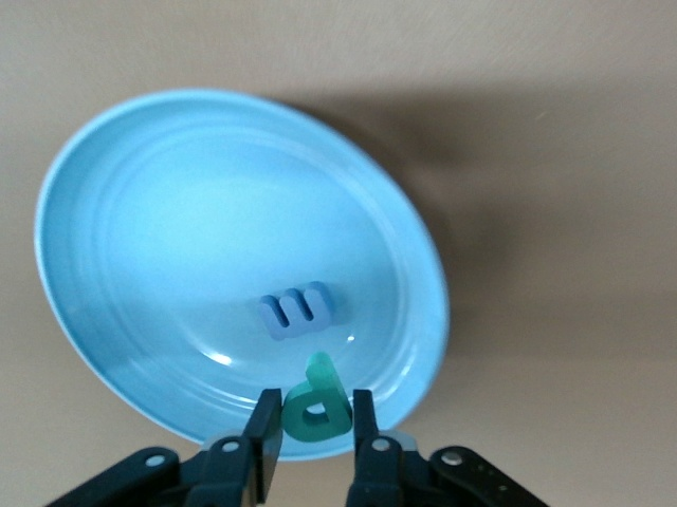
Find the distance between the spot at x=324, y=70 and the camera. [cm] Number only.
16.6
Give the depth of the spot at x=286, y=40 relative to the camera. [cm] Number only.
16.4
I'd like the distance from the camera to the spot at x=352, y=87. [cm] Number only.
16.7
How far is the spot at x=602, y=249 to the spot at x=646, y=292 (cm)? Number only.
3.1
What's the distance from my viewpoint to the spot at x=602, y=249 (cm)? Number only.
18.0
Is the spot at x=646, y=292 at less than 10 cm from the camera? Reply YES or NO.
NO
